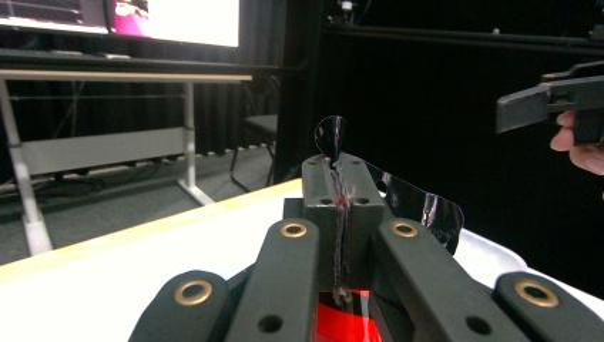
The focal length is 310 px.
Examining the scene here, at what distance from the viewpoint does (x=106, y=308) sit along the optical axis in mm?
309

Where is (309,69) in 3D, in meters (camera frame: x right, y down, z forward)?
(0.036, -0.475, 1.437)

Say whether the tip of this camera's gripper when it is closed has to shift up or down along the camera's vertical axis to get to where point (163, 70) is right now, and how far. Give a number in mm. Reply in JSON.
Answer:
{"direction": "up", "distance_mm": 352}

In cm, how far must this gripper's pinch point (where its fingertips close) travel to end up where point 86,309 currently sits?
32.2

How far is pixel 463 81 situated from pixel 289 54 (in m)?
0.86

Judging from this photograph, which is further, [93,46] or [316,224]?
[93,46]

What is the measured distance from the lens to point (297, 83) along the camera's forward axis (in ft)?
4.94

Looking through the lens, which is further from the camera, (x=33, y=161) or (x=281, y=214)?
(x=33, y=161)

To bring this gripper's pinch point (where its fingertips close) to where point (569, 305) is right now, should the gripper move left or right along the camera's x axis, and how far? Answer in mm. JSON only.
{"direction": "right", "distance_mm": 35}

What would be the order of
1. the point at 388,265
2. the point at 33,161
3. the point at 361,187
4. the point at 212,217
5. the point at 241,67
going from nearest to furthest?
the point at 388,265 → the point at 361,187 → the point at 212,217 → the point at 241,67 → the point at 33,161

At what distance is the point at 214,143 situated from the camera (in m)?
2.50

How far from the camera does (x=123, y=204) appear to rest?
168.2 cm

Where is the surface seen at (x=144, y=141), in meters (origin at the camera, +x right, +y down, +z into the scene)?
(-0.833, -0.156, 1.628)

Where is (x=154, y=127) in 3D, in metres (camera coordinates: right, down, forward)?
(-0.946, -0.281, 1.977)

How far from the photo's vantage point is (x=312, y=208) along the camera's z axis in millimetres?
81

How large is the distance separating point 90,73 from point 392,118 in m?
1.01

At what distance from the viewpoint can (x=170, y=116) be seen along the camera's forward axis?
2.01 meters

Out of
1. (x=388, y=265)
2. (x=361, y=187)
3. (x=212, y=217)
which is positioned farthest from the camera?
(x=212, y=217)

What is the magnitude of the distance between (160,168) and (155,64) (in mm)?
1284

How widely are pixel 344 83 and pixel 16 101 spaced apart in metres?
1.54

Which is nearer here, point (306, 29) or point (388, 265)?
point (388, 265)

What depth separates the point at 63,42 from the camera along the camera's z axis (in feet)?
4.56

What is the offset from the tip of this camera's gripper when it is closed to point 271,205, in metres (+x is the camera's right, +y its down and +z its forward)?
(-0.064, 0.054, 0.435)

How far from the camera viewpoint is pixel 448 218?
133mm

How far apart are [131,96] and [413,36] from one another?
156.5cm

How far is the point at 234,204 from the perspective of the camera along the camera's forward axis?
56.9 centimetres
